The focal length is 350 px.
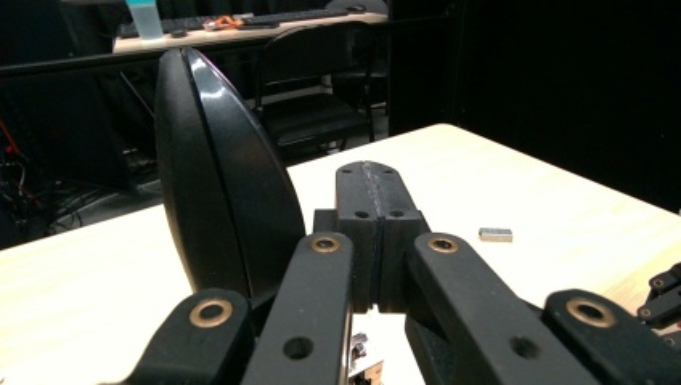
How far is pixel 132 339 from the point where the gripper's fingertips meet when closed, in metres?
0.31

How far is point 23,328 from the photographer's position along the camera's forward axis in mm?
325

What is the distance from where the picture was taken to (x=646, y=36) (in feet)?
2.84

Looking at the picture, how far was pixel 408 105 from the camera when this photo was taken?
5.341 feet

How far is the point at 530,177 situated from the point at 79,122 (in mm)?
1651

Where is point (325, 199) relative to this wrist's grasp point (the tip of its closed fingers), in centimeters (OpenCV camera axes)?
(-3.1, 0.8, 37.8)

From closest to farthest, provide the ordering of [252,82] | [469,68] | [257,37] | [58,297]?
[58,297] → [257,37] → [469,68] → [252,82]

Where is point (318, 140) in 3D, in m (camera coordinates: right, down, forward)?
(-0.081, -0.197, 1.318)

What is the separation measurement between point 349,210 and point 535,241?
37.6 centimetres

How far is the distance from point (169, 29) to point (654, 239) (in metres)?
1.54

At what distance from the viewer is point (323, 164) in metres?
0.58

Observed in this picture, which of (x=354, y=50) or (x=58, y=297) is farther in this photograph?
(x=354, y=50)

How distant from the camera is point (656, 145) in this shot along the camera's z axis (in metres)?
0.91

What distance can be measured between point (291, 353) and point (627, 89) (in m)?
1.22

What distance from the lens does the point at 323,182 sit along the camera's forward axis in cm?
53.0

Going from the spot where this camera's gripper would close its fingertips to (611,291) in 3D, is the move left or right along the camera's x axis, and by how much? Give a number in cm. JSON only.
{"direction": "right", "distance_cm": 24.7}

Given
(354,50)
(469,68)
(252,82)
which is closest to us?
(354,50)

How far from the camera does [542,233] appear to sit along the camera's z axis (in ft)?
1.32

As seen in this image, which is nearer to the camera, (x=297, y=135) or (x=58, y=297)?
(x=58, y=297)

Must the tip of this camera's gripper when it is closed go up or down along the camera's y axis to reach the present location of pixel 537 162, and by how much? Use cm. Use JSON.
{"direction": "up", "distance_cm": 4.9}

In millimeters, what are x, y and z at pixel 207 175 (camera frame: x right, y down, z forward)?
(-32, -4, 84)

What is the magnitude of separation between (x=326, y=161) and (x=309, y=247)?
0.52m

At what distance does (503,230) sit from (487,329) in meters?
0.39

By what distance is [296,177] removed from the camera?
1.794 ft

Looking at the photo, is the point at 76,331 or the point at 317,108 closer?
the point at 76,331

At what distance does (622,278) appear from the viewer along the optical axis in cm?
34.1

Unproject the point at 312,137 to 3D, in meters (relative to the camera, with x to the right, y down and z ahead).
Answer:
(-0.104, -0.206, 1.299)
